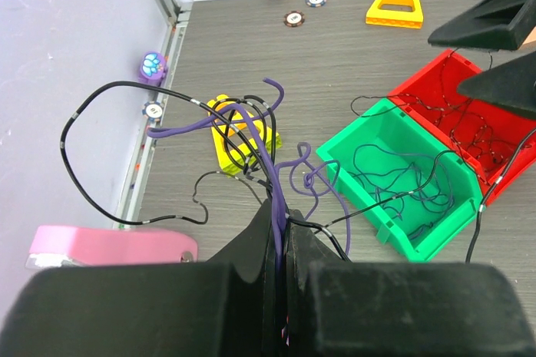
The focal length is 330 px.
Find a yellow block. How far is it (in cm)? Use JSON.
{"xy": [384, 15], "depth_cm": 57.4}
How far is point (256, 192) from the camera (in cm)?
48.2
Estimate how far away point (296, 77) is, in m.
0.56
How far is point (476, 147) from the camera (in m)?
0.46
